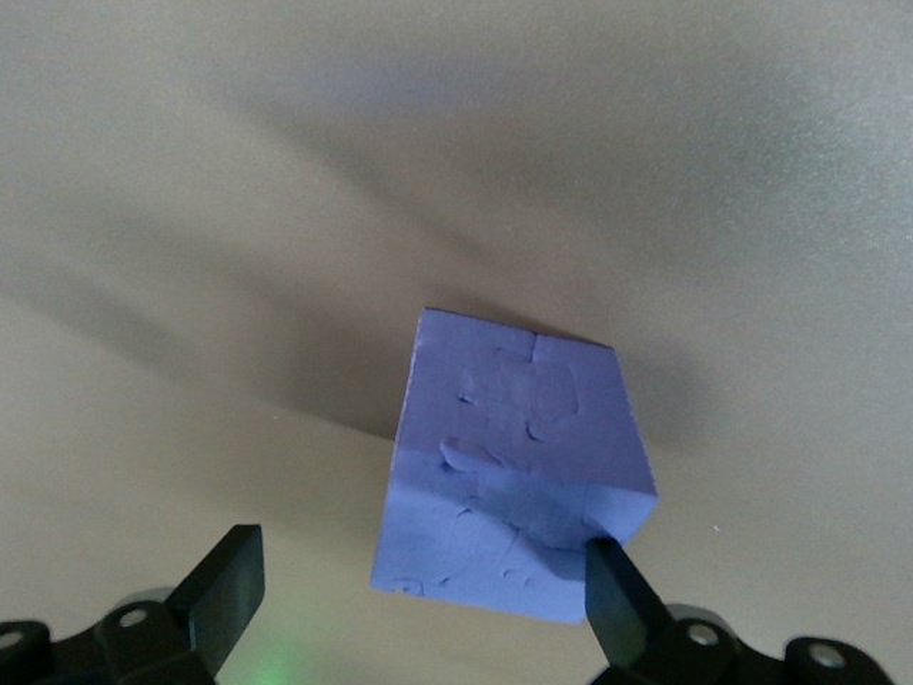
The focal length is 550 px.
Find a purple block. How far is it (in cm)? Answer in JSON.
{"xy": [521, 463], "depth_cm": 12.7}
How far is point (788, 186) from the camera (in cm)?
14.2
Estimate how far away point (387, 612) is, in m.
0.273
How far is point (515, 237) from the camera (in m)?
0.156
